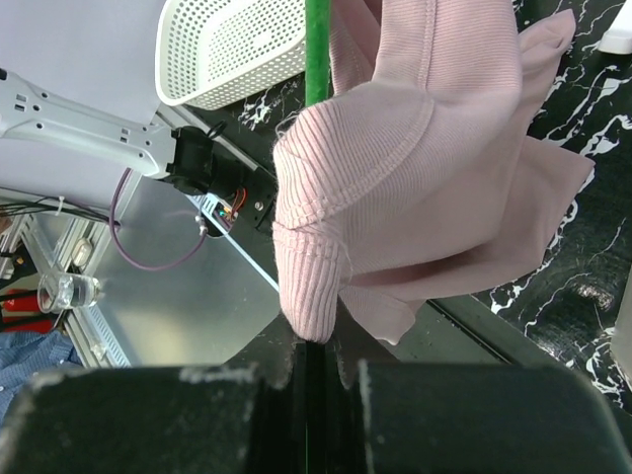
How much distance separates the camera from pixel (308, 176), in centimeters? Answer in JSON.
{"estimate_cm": 10.1}
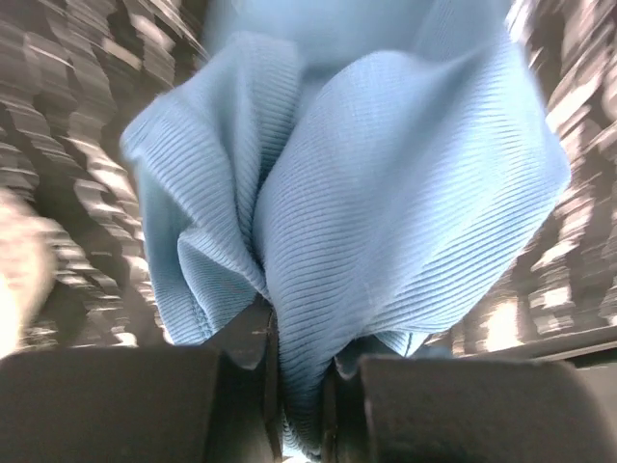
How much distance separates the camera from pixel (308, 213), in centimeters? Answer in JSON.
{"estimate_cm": 10.9}
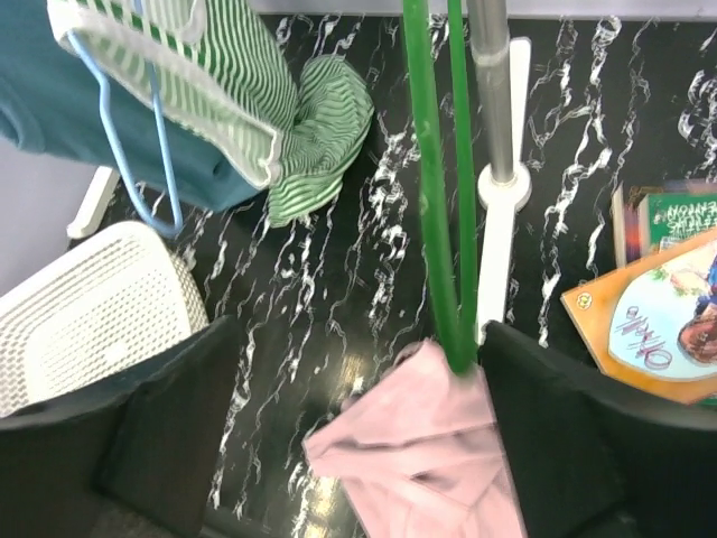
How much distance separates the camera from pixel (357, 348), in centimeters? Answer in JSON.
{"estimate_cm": 53.3}
